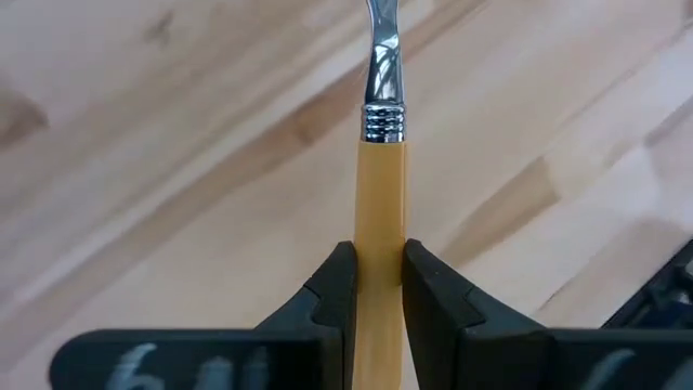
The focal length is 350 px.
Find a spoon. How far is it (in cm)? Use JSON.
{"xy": [379, 163], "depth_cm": 9.2}
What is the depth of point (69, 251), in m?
0.132
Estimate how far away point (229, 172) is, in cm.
14.4
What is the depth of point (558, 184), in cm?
20.2
